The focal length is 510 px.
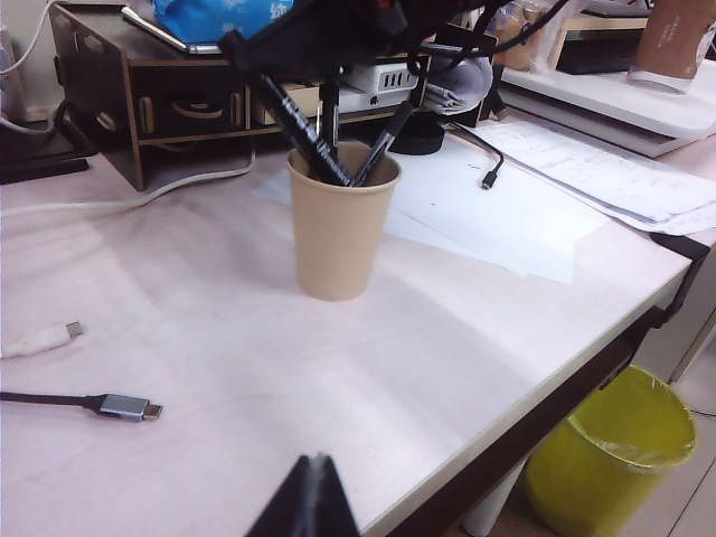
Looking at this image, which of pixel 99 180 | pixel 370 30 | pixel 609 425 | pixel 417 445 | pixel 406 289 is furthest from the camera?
pixel 609 425

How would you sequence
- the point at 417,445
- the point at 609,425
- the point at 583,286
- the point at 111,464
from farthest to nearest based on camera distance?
the point at 609,425 → the point at 583,286 → the point at 417,445 → the point at 111,464

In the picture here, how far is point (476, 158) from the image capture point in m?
0.64

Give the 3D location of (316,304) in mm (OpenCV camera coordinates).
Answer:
(-36, 24, 354)

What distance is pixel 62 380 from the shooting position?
273mm

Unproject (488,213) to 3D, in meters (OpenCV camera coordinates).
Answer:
(0.122, -0.057, 0.511)

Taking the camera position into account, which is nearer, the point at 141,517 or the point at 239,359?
the point at 141,517

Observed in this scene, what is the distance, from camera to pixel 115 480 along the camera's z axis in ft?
0.76

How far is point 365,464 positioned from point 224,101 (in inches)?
13.86

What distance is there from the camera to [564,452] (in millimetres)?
933

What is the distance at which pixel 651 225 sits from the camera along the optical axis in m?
0.52

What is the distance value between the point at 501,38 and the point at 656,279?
0.53 meters

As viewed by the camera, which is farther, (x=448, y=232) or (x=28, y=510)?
(x=448, y=232)

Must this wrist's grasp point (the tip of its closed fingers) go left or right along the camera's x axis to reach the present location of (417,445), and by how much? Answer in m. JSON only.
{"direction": "right", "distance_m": 0.036}

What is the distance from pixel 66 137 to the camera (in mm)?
527

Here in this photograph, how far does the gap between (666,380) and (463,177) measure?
1115 mm

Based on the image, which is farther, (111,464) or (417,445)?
(417,445)

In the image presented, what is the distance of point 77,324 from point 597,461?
0.87 meters

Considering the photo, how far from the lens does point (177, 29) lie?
0.42 metres

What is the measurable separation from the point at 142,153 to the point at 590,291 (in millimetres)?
420

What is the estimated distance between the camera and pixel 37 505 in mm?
217

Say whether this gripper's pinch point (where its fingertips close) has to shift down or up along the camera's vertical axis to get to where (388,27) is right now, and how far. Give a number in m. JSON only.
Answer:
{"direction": "up", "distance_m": 0.174}

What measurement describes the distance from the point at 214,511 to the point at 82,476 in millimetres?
63

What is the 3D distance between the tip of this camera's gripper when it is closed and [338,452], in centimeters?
17.3

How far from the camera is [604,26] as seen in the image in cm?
94.9

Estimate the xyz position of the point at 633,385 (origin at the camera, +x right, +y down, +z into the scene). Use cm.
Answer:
(56.2, 24.4, 107.8)

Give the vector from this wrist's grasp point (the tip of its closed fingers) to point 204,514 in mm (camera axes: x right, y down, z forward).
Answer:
(-62, 69, 129)
